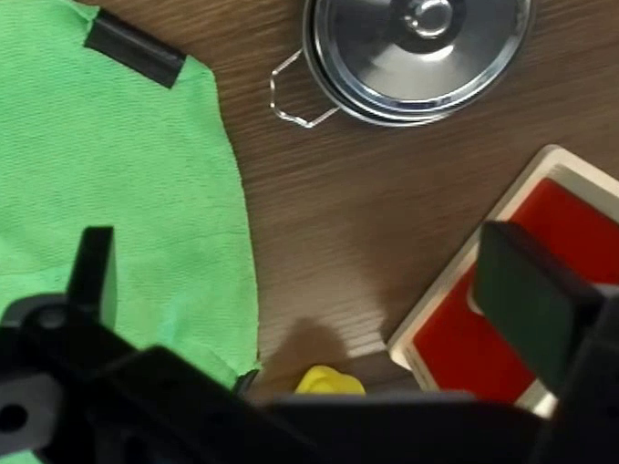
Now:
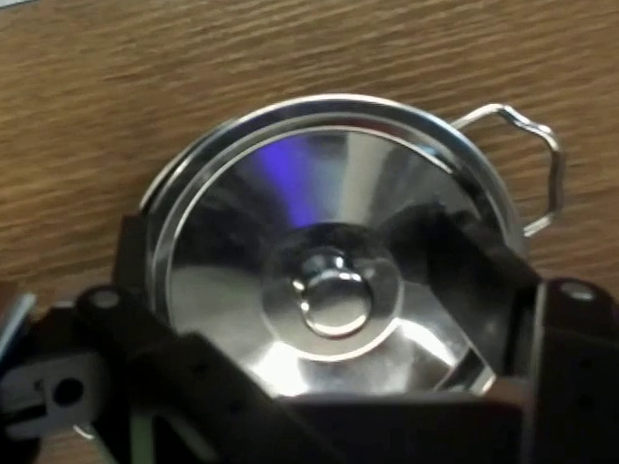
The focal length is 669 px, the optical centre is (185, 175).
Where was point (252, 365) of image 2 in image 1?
[381, 63]
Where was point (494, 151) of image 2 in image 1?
out of view
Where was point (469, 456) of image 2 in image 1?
on the gripper
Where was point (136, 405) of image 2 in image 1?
on the gripper
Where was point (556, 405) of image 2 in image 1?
on the gripper
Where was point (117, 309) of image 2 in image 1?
on the gripper
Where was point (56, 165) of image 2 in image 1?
out of view
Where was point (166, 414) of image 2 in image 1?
on the gripper
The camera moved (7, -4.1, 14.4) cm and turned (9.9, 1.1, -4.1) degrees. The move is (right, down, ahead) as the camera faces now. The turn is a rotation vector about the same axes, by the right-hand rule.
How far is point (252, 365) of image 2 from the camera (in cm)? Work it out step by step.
Same point in image 1: (381, 63)
Lens distortion: small
With the camera's turn undone = (381, 63) rotated by (-9.9, -1.1, 4.1) degrees = (368, 193)
Shift in y = 193 - 365 = -172 px
Pixels from centre = 193 - 175 = 18 px
Depth = (focal length * move down - pixels from centre * move ahead) / shift = (669 * (-4.1) - 18 * 14.4) / (-172) = (-2742.9 - 259.2) / (-172) = -3002.1 / (-172) = 17.5 cm
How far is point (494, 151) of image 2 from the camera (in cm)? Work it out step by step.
Same point in image 1: out of view, so can't triangulate
Depth by eye: about 19.0 cm
